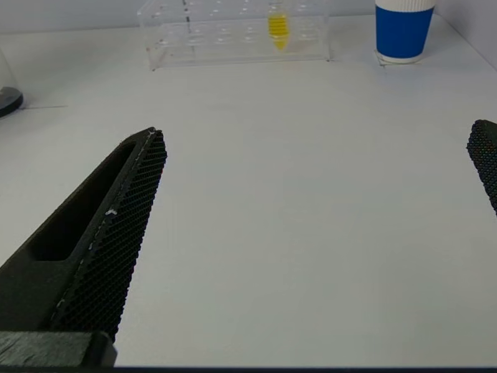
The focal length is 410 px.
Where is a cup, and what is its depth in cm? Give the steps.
Position in the image: (405, 7)
Endpoints: (375, 19), (430, 19)
Apparent size = 430 − 375 = 55 px
Actual size ≈ 6.3 cm
Distance = focal length × actual size ÷ apparent size = 410 × 6.3 ÷ 55 = 47.0 cm
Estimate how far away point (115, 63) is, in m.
0.555
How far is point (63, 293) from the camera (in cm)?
7.2
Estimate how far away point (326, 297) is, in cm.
25.1
